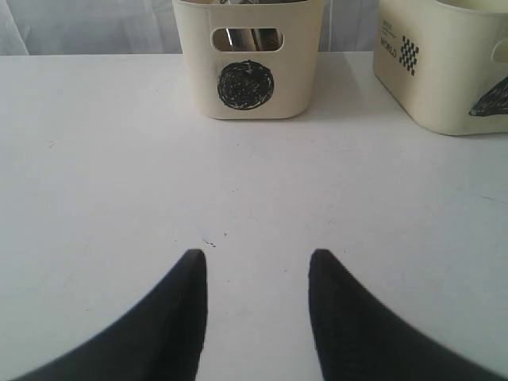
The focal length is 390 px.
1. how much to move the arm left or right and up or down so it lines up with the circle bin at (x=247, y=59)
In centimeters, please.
left 0.8, then up 3.7
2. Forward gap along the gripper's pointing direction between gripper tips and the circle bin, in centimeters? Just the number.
35.4
